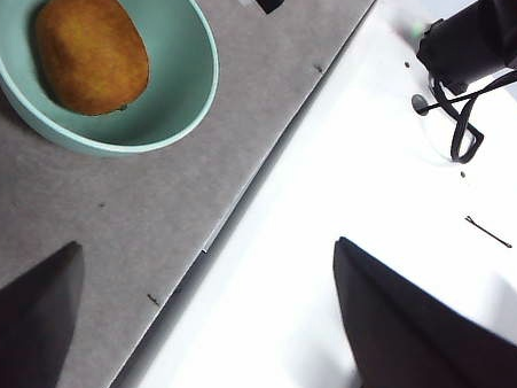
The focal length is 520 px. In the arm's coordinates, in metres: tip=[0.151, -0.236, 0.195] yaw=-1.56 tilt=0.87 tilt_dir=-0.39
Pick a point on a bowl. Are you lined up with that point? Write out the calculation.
Bowl: pixel (172, 25)
Going straight down, the gripper lands at: (68, 315)
Gap right in the image ≈ 0.035 m
Gap up in the image ≈ 0.161 m
Image right, in the arm's axes = (cos(yaw), sin(yaw)) = (cos(-1.56), sin(-1.56)) = (0.011, -1.000)
Image up, in the arm's axes = (-sin(yaw), cos(yaw)) = (1.000, 0.011)
Move = gap right · image right + gap up · image up = 0.035 · (0.011, -1.000) + 0.161 · (1.000, 0.011) = (0.161, -0.033) m
New position = tip + move = (0.151, -0.236) + (0.161, -0.033) = (0.312, -0.269) m
Distance to move = √(0.161² + (-0.033)²) = 0.164 m
Lined up (within 0.02 m)? 0.164 ≥ 0.02, so no
